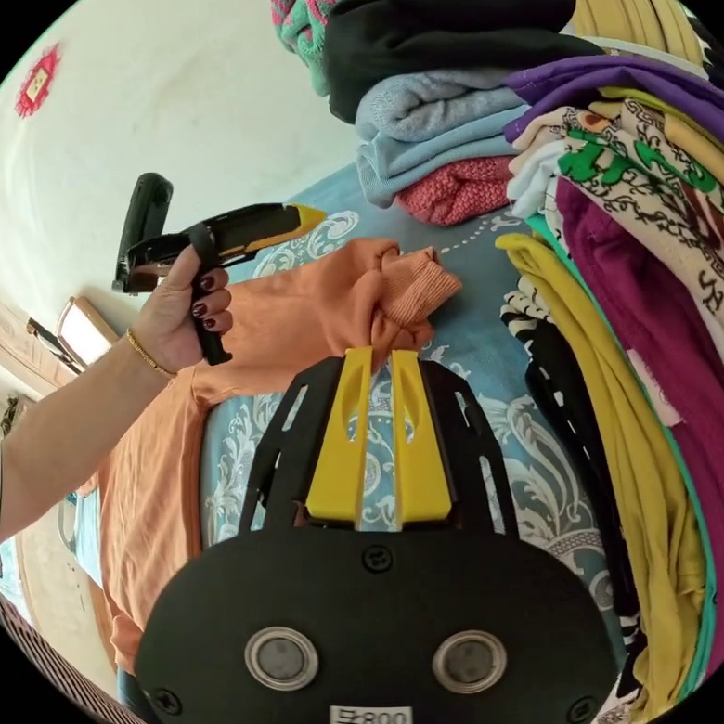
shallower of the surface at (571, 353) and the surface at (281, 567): surface at (281, 567)
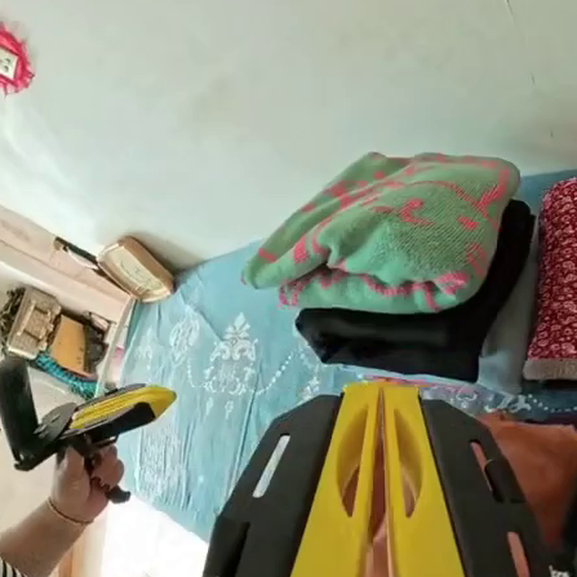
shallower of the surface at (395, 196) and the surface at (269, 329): surface at (395, 196)
